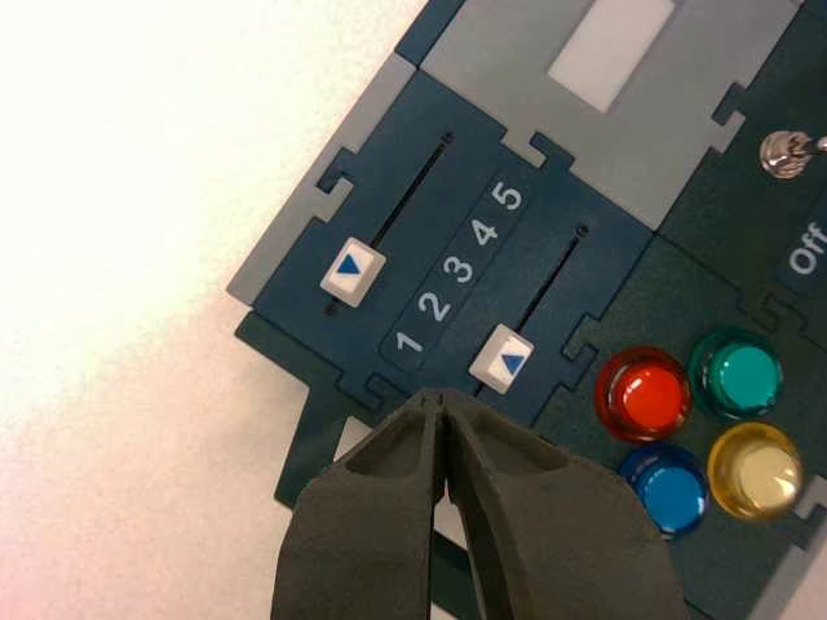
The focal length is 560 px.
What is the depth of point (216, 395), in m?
0.20
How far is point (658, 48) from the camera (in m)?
0.21
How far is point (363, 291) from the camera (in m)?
0.20
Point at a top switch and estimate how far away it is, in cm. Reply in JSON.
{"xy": [788, 151], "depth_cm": 20.8}
